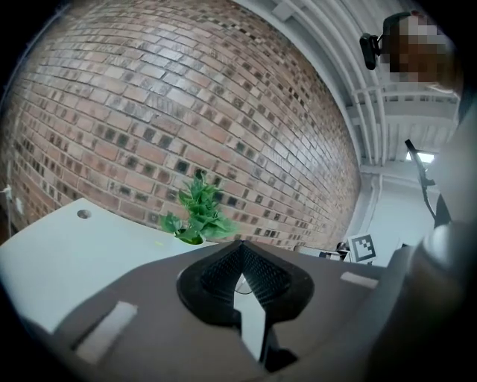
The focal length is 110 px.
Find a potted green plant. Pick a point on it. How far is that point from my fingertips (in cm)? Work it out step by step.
Where the fingertips would meet: at (247, 240), depth ~ 11.0 cm
Potted green plant: at (206, 223), depth ~ 34.7 cm
Forward = object depth - fingertip depth = 34.7 - 11.0 = 23.7 cm
Right of the fingertips ~ -11.8 cm
Down from the fingertips ~ 6.1 cm
Distance = sqrt(forward**2 + right**2 + down**2) = sqrt(23.7**2 + (-11.8)**2 + 6.1**2) = 27.2 cm
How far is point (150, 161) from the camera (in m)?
0.354
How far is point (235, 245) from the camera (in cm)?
9.8
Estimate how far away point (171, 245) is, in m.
0.374
